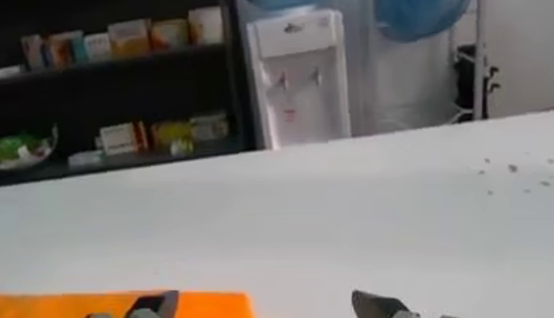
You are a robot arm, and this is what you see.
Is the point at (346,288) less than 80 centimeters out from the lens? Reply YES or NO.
YES.
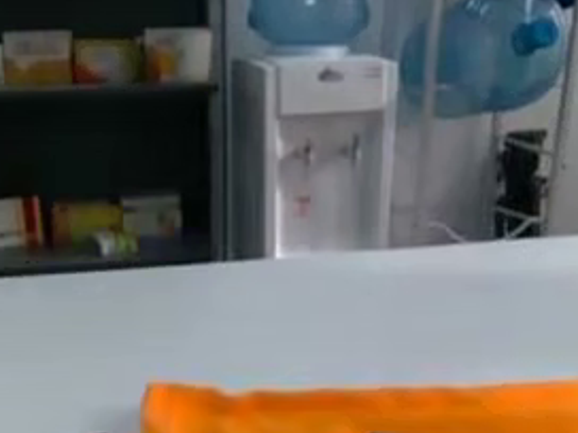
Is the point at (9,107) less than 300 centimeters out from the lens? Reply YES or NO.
YES.
